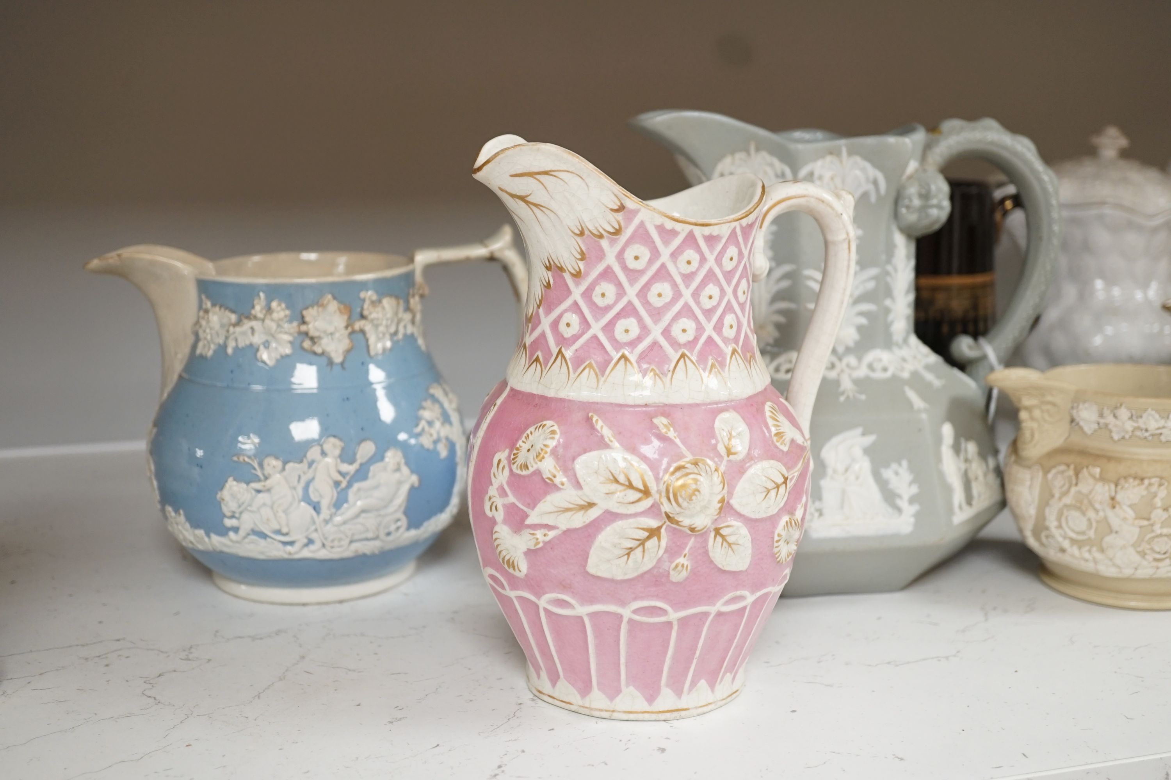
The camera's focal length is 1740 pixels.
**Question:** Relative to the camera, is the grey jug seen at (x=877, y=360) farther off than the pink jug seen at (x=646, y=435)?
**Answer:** yep

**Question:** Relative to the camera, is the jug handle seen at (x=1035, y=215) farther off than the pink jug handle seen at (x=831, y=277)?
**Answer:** yep

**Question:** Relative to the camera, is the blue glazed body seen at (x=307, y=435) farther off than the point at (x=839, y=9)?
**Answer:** nope

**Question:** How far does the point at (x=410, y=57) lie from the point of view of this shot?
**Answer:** approximately 88.8 cm

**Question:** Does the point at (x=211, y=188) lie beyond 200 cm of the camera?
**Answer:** nope

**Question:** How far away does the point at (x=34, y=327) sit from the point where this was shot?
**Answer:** approximately 88.6 cm

